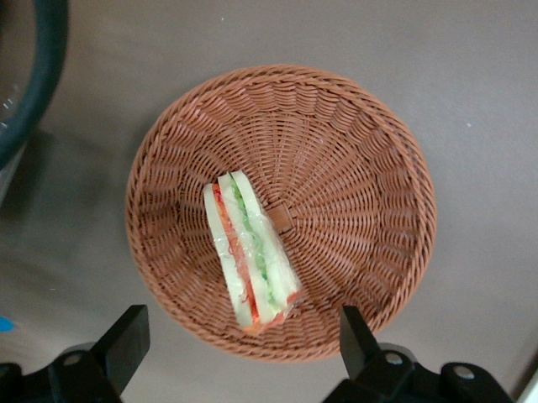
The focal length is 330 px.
Suppose a gap were cut just big enough for the sandwich to drop through. Could the basket near (361,152) be dropped through it?
No.
If a camera held a short fixed distance away must tile images to capture a whole object, which of the sandwich or the basket near (361,152) would need fewer tiles?
The sandwich.
